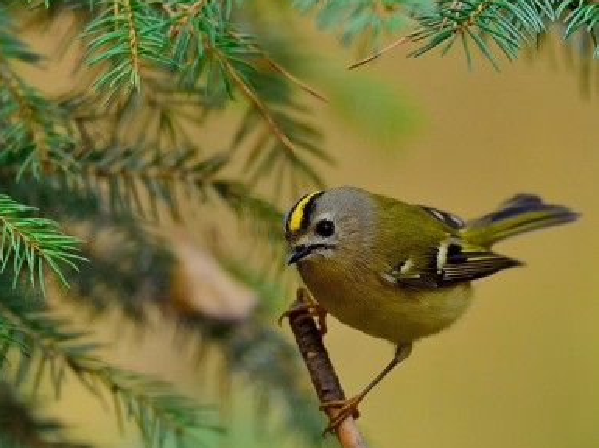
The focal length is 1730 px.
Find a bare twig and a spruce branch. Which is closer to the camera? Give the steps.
Bare twig: pixel (381, 52), depth ≈ 49.1 cm
Spruce branch: pixel (95, 374), depth ≈ 55.8 cm
Compare the depths: 49.1 < 55.8
Answer: bare twig
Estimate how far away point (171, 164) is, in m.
0.609
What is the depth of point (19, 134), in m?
0.558
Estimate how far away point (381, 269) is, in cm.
72.3
